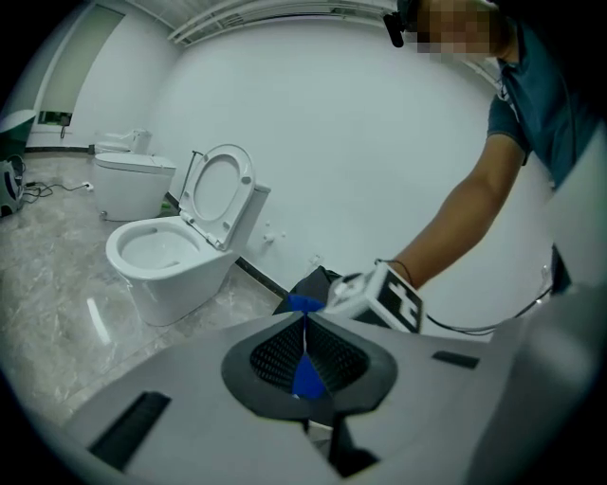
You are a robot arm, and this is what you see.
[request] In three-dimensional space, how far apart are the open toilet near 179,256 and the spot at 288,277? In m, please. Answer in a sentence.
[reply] The estimated distance from the spot at 288,277 to the open toilet near 179,256 is 0.718 m.
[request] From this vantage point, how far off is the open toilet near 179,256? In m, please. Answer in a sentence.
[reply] The open toilet near 179,256 is at a depth of 0.587 m.
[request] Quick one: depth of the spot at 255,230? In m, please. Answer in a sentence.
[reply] The distance between the camera and the spot at 255,230 comes out to 1.064 m.
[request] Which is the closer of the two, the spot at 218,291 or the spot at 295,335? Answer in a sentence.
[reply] Of the spot at 218,291 and the spot at 295,335, the camera is closer to the spot at 295,335.
